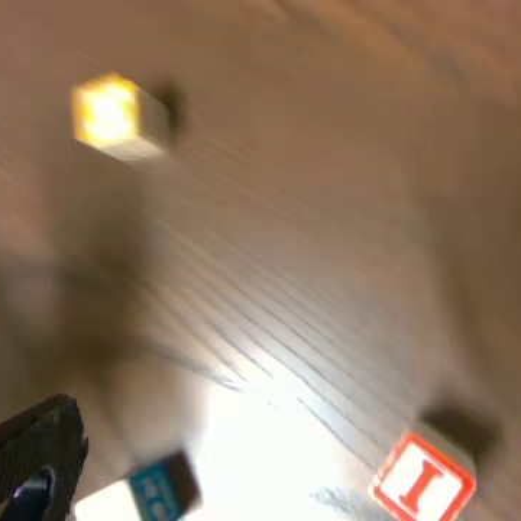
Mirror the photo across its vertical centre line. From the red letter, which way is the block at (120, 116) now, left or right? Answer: right
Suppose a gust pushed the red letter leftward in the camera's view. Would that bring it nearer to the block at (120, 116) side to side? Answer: yes
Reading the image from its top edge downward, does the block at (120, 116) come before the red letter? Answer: yes
